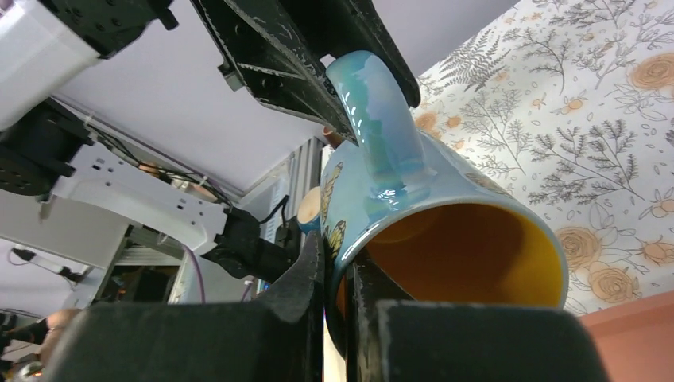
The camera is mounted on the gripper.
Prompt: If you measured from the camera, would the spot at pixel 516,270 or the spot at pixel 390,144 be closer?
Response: The spot at pixel 390,144

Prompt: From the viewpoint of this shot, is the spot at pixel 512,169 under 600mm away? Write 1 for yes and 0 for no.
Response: 1

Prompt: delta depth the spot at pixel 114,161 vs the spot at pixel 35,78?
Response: 142mm

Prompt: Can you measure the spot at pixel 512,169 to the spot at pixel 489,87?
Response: 141mm

